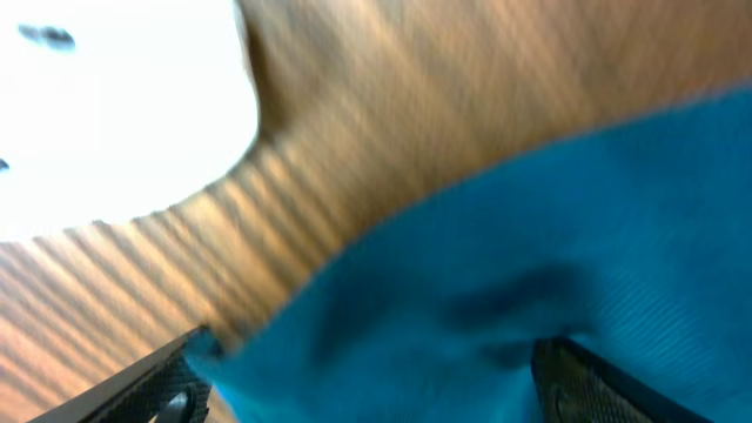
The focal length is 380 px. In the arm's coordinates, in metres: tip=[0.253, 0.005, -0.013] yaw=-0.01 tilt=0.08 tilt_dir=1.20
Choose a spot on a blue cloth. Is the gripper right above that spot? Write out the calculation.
Blue cloth: at (583, 246)
Going straight down, the gripper lands at: (371, 347)
Gap right in the image ≈ 0.047 m
Gap up in the image ≈ 0.029 m
Image right, in the arm's axes = (cos(yaw), sin(yaw)) = (cos(-0.01), sin(-0.01)) = (1.000, -0.010)
Image up, in the arm's axes = (-sin(yaw), cos(yaw)) = (0.010, 1.000)
Move = gap right × image right + gap up × image up = 0.047 × (1.000, -0.010) + 0.029 × (0.010, 1.000) = (0.047, 0.029) m
Goal = tip + move = (0.253, 0.005) + (0.047, 0.029) = (0.300, 0.034) m
Distance to move = √(0.047² + 0.029²) = 0.055 m
Lined up (within 0.02 m)? 0.055 ≥ 0.02, so no
